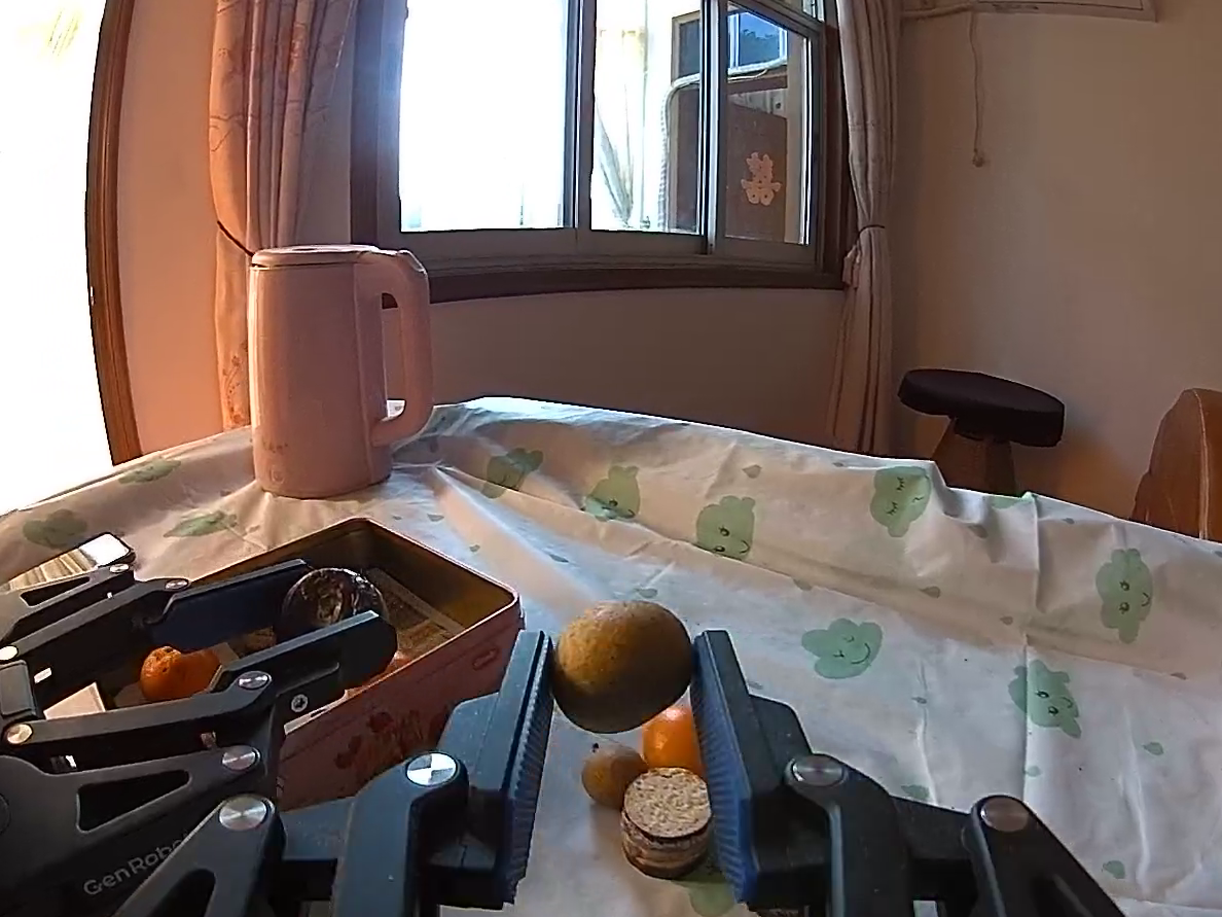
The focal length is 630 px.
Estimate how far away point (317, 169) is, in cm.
97.0
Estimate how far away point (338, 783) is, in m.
0.21
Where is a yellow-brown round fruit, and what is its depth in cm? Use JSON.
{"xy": [622, 656], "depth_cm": 10.6}
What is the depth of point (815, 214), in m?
2.10
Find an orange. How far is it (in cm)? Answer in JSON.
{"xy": [669, 735], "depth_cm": 23.6}
